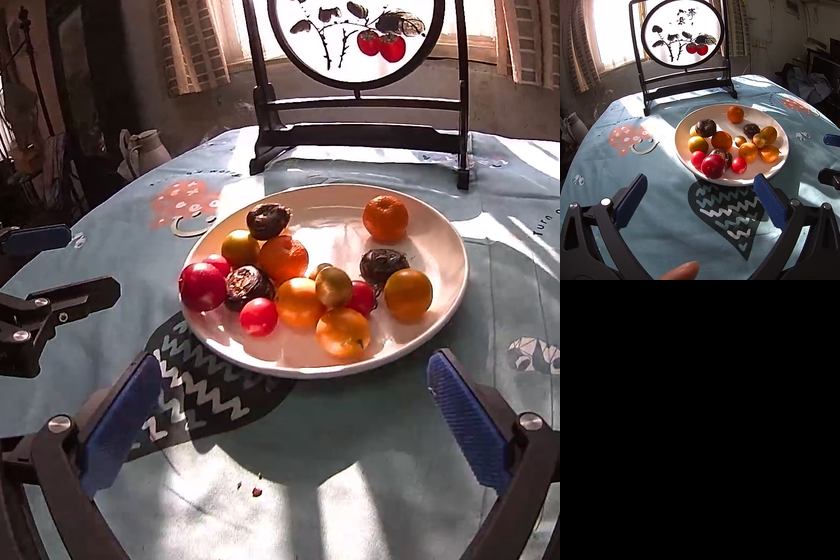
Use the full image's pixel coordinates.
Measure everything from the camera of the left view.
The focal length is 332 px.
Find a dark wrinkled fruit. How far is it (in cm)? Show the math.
Location: (268, 220)
Endpoints: (247, 228), (291, 212)
Size in pixels = √((291 - 247)² + (228 - 212)²) = 47 px
Real size ≈ 4.3 cm
Depth = focal length × real size / size in pixels = 332 × 4.3 / 47 = 30.4 cm
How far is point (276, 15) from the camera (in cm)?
46.0
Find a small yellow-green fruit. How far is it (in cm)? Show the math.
Location: (334, 287)
Endpoints: (322, 268), (344, 306)
Size in pixels = √((344 - 322)² + (306 - 268)²) = 44 px
Real size ≈ 3.0 cm
Depth = focal length × real size / size in pixels = 332 × 3.0 / 44 = 22.6 cm
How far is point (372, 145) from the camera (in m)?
0.51
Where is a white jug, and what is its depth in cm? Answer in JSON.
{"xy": [141, 150], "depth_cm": 104.6}
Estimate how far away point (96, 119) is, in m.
1.38
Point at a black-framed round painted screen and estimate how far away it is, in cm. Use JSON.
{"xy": [358, 12], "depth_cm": 38.6}
